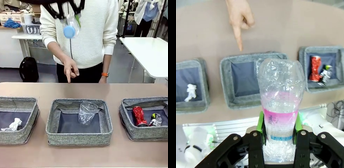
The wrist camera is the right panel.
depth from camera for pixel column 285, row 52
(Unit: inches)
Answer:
Looks like 23.4 inches.
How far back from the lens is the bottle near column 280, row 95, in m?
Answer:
0.102 meters from the camera.
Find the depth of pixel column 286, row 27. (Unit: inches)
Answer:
Pixel column 286, row 27 sits about 22.4 inches away.
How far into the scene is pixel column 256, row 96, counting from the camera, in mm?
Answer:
It's about 614 millimeters away.
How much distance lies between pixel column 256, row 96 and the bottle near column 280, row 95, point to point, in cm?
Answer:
Somewhere around 51.6 centimeters.
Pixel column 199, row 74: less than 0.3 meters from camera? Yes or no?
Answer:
no
